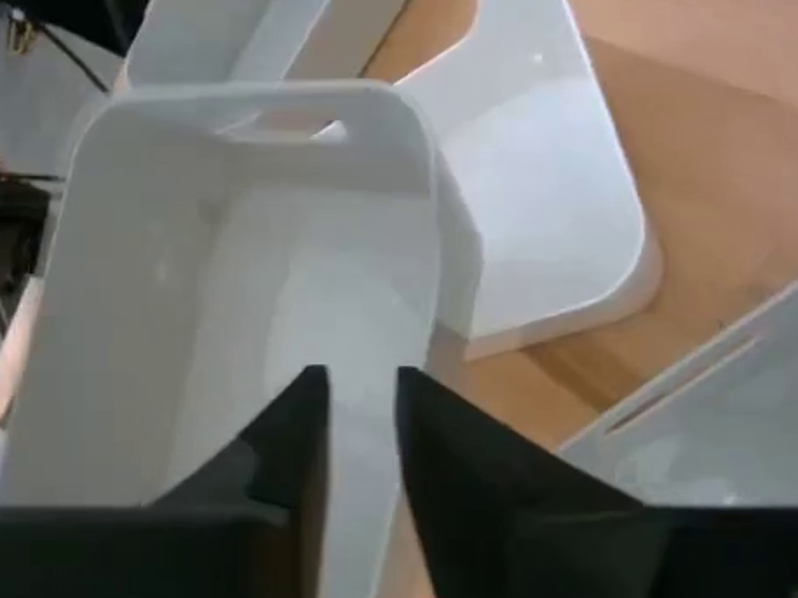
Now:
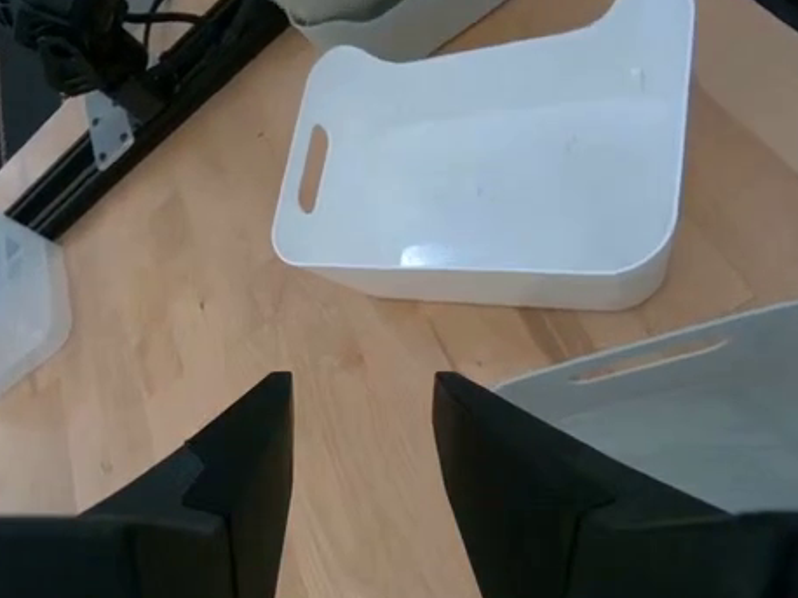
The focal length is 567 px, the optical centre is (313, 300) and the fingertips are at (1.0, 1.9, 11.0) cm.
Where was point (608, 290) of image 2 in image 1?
[610, 304]
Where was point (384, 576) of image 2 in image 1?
out of view
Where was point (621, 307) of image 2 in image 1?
[633, 311]
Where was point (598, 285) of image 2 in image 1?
[591, 310]
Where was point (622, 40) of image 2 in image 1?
[511, 32]
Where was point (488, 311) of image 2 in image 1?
[494, 364]
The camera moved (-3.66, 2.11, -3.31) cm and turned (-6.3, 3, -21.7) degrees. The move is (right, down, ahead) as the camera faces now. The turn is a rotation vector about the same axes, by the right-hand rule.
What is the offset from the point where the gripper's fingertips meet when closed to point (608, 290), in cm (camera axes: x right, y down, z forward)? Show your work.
In image 1: (610, 304)
Lens distortion: small
Corrected for the turn = (610, 304) rotated by (6.3, -3, 21.7) degrees = (562, 345)
Shift in y = 345 - 290 = 55 px
Pixels from centre = 345 - 300 = 45 px
Depth = (focal length × move down - pixels from centre × move ahead) / shift = (567 × 2.11 - 45 × (-3.31)) / 55 = (1196.37 - (-148.95)) / 55 = 1345.32 / 55 = 24.5 cm
Right of the camera ≈ 12.9 cm
Down from the camera ≈ -0.4 cm
From the fingertips = (right, down, depth) - fingertips = (12.9, -0.4, 24.5) - (1.0, 1.9, 11.0) = (11.9, -2.3, 13.5) cm
Would the fingertips close on that exact spot? no
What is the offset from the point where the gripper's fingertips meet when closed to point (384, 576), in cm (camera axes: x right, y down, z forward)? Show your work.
In image 1: out of view, so can't triangulate
Depth by eye ≈ 30.7 cm
Right of the camera ≈ 3.9 cm
Down from the camera ≈ 15.1 cm
From the fingertips = (right, down, depth) - fingertips = (3.9, 15.1, 30.7) - (1.0, 1.9, 11.0) = (2.9, 13.2, 19.7) cm
Would the fingertips close on that exact spot? no
